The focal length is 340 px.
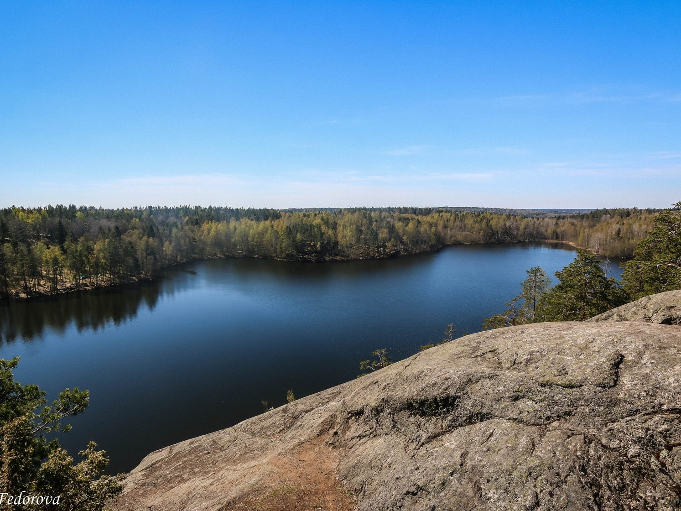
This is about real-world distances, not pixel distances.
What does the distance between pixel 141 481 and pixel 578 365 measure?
16.7 metres

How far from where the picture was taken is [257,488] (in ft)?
35.2

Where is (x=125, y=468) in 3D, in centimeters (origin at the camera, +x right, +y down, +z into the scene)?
(-1481, 1469, 2292)

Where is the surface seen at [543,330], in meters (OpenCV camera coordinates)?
(6.70, 2.49, 11.53)

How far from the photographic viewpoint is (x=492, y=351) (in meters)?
11.5

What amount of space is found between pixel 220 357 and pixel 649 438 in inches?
1535

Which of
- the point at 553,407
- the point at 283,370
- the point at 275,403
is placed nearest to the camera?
the point at 553,407

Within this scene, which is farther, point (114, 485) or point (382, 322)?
point (382, 322)

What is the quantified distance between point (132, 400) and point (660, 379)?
36.6 meters

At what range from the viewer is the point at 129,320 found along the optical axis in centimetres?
5254

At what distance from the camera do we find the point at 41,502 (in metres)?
6.59

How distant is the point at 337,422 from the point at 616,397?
9.54 m

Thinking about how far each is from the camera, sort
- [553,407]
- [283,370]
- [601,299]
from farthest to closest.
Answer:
1. [283,370]
2. [601,299]
3. [553,407]

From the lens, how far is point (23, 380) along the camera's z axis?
33.5m

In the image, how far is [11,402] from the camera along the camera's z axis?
10.6m

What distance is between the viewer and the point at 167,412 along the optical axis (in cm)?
2906

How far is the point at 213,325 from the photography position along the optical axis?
50117mm

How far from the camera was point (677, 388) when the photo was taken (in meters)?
7.29

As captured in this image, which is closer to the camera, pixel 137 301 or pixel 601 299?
pixel 601 299

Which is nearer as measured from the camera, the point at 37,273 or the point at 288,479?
the point at 288,479

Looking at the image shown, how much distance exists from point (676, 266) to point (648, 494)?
18.0 meters

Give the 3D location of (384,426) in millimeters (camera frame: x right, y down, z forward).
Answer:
(1510, 6006, 11983)

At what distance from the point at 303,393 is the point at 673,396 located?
92.4 ft
